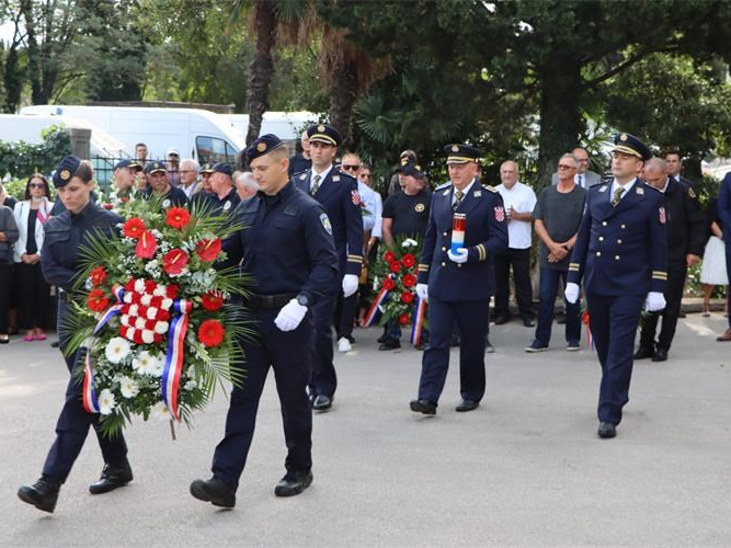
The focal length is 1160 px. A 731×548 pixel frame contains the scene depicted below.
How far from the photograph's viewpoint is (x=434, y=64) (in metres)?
16.2

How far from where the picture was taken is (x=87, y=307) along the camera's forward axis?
612 cm

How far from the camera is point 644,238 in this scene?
326 inches

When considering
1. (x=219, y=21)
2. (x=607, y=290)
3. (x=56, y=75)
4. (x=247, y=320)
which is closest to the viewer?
(x=247, y=320)

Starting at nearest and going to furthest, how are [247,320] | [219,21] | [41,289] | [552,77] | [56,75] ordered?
[247,320], [41,289], [552,77], [219,21], [56,75]

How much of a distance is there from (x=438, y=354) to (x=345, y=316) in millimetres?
3616

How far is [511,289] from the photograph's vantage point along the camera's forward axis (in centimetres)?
1553

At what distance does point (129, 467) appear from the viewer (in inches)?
261

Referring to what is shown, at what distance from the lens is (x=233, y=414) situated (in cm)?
616

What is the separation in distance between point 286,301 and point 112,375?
0.98m

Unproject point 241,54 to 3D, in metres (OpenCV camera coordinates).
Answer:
(-3.98, -7.06, 37.37)

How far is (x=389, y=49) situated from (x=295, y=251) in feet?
31.6

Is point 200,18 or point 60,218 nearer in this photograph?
point 60,218

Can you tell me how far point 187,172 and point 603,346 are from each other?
659 centimetres

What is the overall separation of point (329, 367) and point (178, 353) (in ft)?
9.90

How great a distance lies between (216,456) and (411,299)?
6.20 meters

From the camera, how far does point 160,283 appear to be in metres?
5.95

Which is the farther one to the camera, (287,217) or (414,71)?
(414,71)

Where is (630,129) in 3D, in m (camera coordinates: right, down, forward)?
(3.75, -2.04, 16.40)

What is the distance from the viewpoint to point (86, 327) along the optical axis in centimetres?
611

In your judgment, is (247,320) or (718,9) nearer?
(247,320)

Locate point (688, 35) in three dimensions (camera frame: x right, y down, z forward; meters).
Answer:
(4.12, -3.04, 14.79)

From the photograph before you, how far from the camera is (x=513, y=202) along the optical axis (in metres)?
13.3
